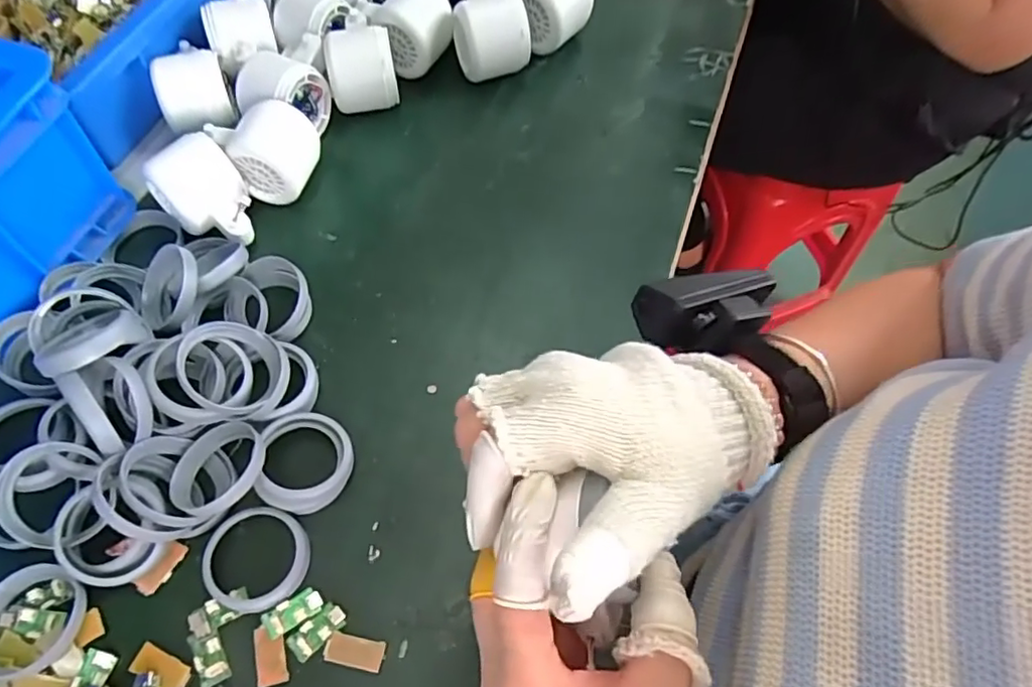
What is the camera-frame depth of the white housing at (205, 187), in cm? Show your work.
Edge pixels: (174, 140), (249, 244)
Real span across the line of sight: about 9.2 cm
Span in the image = sqrt((249 - 174)^2 + (244 - 140)^2) = 128 px
Focal length: about 600 px
Depth = focal length * real span / span in the image = 600 * 9.2 / 128 = 43.1 cm
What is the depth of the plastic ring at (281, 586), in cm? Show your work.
Edge pixels: (201, 562), (310, 562)
Real span across the line of sight: about 6.2 cm
Span in the image = 310 - 201 = 109 px
Depth = focal length * real span / span in the image = 600 * 6.2 / 109 = 34.1 cm
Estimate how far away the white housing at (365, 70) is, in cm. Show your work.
Edge pixels: (350, 25), (368, 113)
Real span across the line of sight: about 7.3 cm
Span in the image = sqrt((368 - 350)^2 + (113 - 25)^2) = 90 px
Depth = focal length * real span / span in the image = 600 * 7.3 / 90 = 48.7 cm
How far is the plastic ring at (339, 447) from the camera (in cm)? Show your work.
Edge pixels: (304, 412), (304, 515)
Real span across the line of sight: about 6.2 cm
Span in the image = 515 - 412 = 103 px
Depth = focal length * real span / span in the image = 600 * 6.2 / 103 = 36.1 cm
